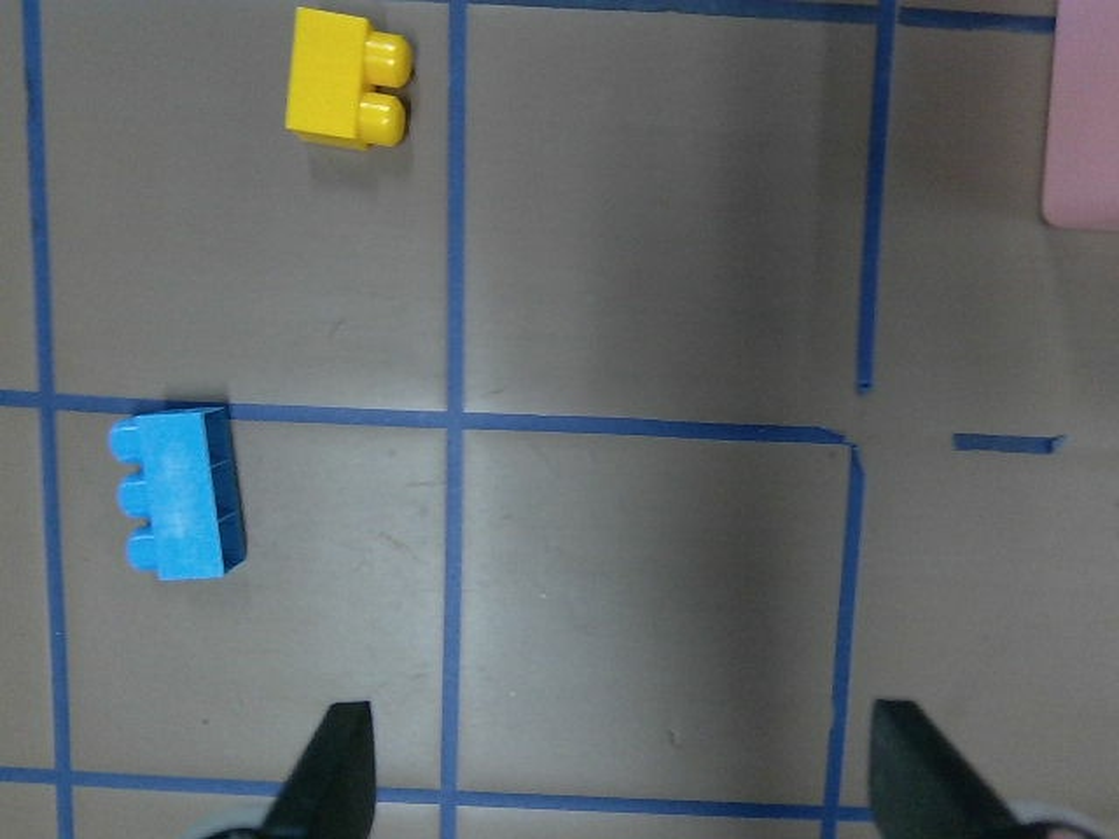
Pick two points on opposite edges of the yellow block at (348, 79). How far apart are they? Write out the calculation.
Physical span ≈ 5.7 cm
Edge pixels: (290, 73), (400, 86)
Apparent span = sqrt((400 - 290)^2 + (86 - 73)^2) = 111 px
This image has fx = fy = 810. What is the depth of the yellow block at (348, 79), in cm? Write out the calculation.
Distance from the camera = focal length * physical span / apparent span = 810 * 5.7 / 111 = 41.6 cm
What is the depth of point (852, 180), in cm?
46.5
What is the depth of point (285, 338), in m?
0.473
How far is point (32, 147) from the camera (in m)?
0.459
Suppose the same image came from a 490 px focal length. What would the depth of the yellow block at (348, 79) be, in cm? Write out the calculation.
Distance from the camera = focal length * physical span / apparent span = 490 * 5.7 / 111 = 25.2 cm
